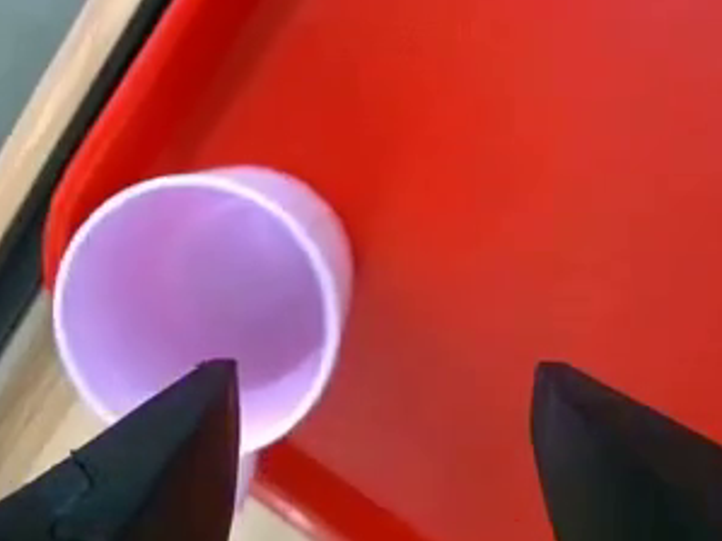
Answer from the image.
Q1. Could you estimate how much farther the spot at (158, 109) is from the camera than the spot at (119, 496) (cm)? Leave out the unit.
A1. 23.7

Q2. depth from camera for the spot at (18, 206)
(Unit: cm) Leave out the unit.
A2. 31.7

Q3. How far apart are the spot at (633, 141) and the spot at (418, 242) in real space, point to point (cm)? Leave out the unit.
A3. 9.2

